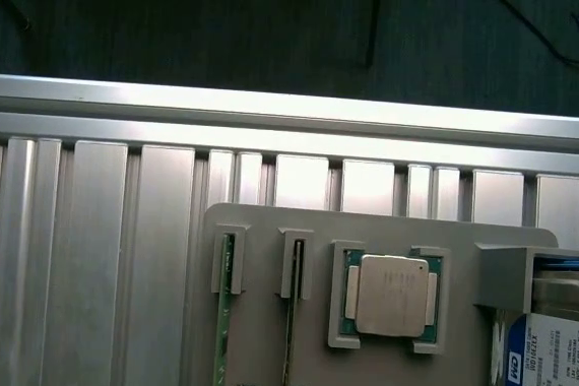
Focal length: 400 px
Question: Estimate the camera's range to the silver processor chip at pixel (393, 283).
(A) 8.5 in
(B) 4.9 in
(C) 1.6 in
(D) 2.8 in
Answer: (A) 8.5 in

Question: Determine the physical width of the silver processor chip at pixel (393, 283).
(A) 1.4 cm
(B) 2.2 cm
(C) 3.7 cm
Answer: (C) 3.7 cm

